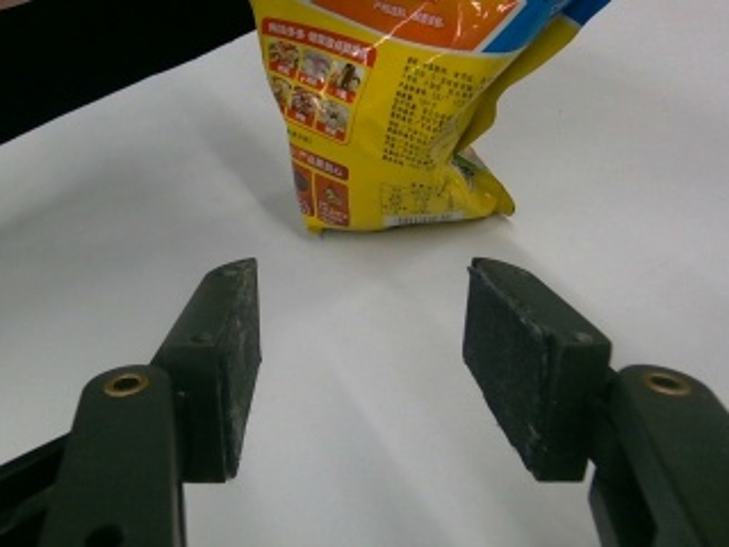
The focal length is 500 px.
The surface at <256, 456> sits 0.177 m from the camera.
The depth gap between the pouch located at <390, 92> and the farther surface at <210, 192> is 0.109 m.
In camera coordinates, the surface at <568, 447> has a depth of 0.077 m.
Between the surface at <215, 454> and the surface at <411, 131>, the nearer to the camera turns out to be the surface at <215, 454>.
The camera sees the surface at <320, 479> at a depth of 0.169 m.
Measured in 3D, the distance from the pouch located at <390, 92> to the surface at <256, 456> is 0.137 m.
The range from the camera to the surface at <281, 436> is 0.181 m.
The distance from the surface at <281, 436> to the surface at <568, 447> is 0.125 m.
